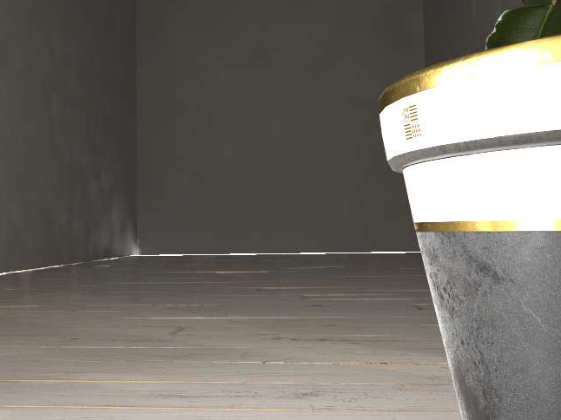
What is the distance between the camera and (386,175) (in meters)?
6.90

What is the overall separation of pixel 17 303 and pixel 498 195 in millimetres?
2104

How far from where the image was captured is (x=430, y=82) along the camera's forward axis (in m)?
0.42

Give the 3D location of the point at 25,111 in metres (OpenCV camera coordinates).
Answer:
(-1.47, -0.57, 4.33)

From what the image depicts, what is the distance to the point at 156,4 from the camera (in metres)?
7.05

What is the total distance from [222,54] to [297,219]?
167 centimetres

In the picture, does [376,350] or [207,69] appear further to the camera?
[207,69]

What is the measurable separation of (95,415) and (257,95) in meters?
6.23

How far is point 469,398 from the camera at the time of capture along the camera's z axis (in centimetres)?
47

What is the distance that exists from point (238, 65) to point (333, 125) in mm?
1028

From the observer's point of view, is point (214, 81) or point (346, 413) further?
point (214, 81)

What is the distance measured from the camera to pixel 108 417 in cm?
87

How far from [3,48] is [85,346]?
3.08m

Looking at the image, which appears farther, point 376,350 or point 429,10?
point 429,10

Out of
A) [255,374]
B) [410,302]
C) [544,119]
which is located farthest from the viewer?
[410,302]

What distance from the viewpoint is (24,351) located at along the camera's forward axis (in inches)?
53.2

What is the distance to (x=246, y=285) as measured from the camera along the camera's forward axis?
9.69 feet

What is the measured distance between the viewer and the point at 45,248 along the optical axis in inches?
183

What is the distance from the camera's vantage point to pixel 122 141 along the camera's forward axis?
652cm

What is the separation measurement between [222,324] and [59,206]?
11.3ft

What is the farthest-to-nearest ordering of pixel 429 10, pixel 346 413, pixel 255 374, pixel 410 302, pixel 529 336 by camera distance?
pixel 429 10 → pixel 410 302 → pixel 255 374 → pixel 346 413 → pixel 529 336

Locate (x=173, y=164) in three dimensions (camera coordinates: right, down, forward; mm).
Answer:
(-986, -419, 7001)

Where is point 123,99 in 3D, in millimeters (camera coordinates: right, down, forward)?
(-1361, -961, 6565)
